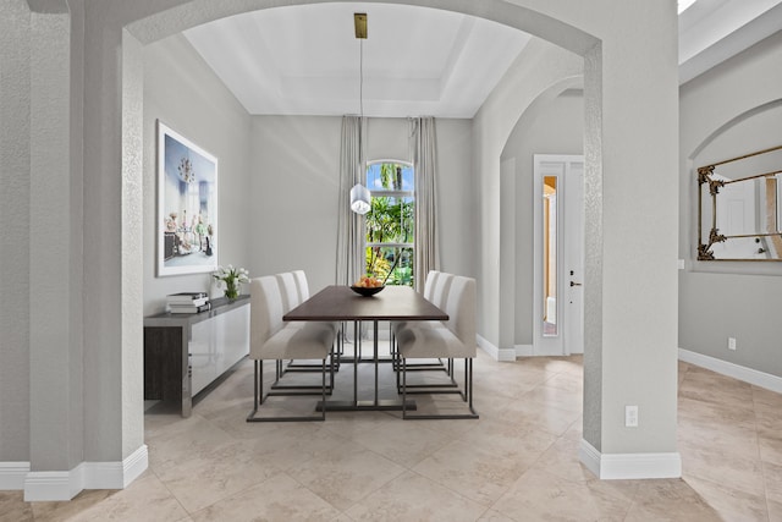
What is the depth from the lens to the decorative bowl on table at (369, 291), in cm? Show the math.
Edges: (350, 288), (384, 288)
Actual size across the view: about 29.9 cm
Apparent size = 384 - 350 = 34 px
Focal length: about 410 px
Distance = focal length * actual size / apparent size = 410 * 29.9 / 34 = 360.6 cm
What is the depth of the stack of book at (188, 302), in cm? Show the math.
Edges: (166, 302), (210, 302)
Actual size across the view: about 33.2 cm
Apparent size = 210 - 166 = 44 px
Distance = focal length * actual size / apparent size = 410 * 33.2 / 44 = 309.4 cm
